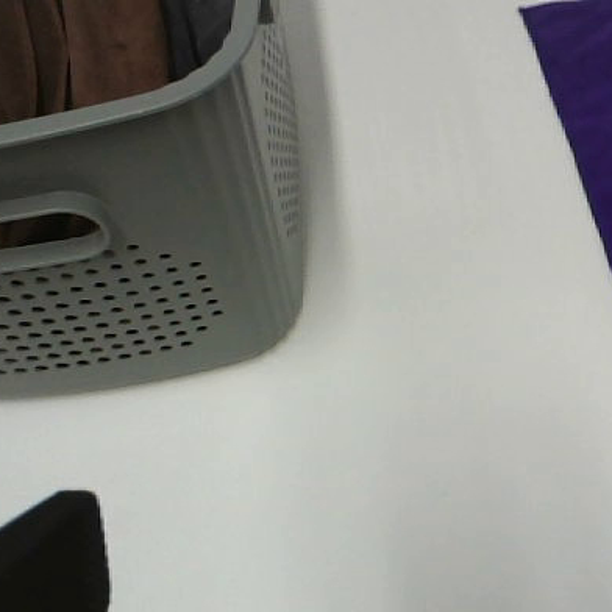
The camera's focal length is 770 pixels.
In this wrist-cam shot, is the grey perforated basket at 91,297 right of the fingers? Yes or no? No
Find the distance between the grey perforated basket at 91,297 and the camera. 34.4 centimeters
